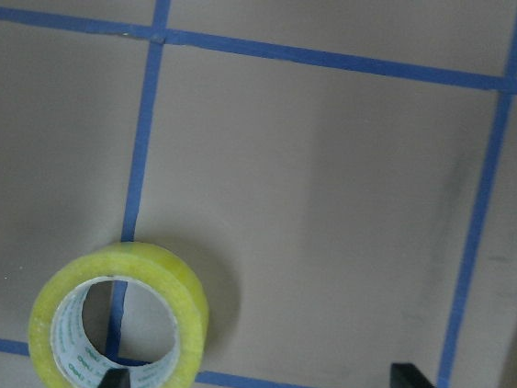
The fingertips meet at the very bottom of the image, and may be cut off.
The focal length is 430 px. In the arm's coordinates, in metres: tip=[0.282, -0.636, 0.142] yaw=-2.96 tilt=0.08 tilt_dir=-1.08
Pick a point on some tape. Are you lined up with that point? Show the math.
Tape: at (70, 367)
Where the gripper would land: (250, 297)
Gap right in the image ~ -0.119 m
Gap up in the image ~ -0.037 m
Image right, in the arm's axes = (cos(yaw), sin(yaw)) = (cos(-2.96), sin(-2.96)) = (-0.984, -0.181)
Image up, in the arm's axes = (-sin(yaw), cos(yaw)) = (0.181, -0.984)
Move = gap right * image right + gap up * image up = -0.119 * (-0.984, -0.181) + (-0.037) * (0.181, -0.984) = (0.110, 0.058) m
Target = tip + move = (0.282, -0.636) + (0.110, 0.058) = (0.392, -0.578) m
Length of the move = sqrt(0.110**2 + 0.058**2) = 0.124 m
Lined up (within 0.02 m)? 0.124 >= 0.02, so no
